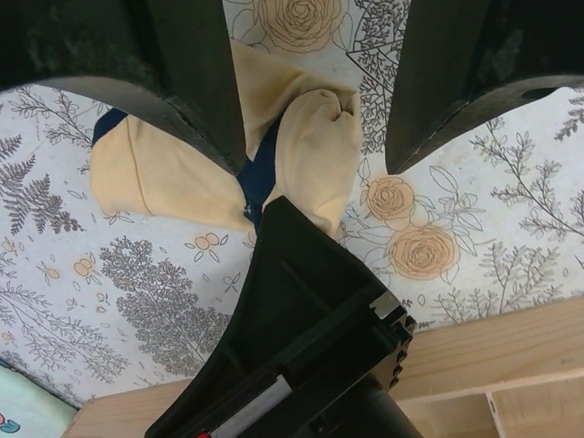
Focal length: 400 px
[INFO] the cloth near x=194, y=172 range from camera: 21 cm
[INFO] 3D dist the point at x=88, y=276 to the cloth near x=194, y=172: 13 cm
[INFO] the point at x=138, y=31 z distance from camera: 6 cm
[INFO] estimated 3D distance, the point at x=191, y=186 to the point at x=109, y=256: 10 cm
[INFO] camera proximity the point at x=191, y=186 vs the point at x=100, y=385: the point at x=191, y=186
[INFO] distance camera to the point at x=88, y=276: 28 cm
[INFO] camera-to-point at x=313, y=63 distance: 19 cm
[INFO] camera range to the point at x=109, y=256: 27 cm
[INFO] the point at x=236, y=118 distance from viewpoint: 13 cm
